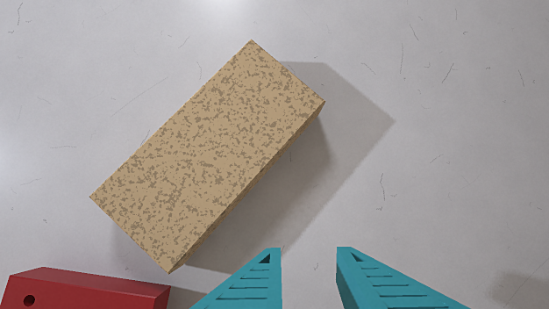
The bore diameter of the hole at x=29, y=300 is 0.005 m.
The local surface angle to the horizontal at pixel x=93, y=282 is 90 deg.
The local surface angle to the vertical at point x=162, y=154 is 90 deg.
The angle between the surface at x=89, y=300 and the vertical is 90 deg.
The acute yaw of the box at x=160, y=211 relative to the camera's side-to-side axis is 48 deg.
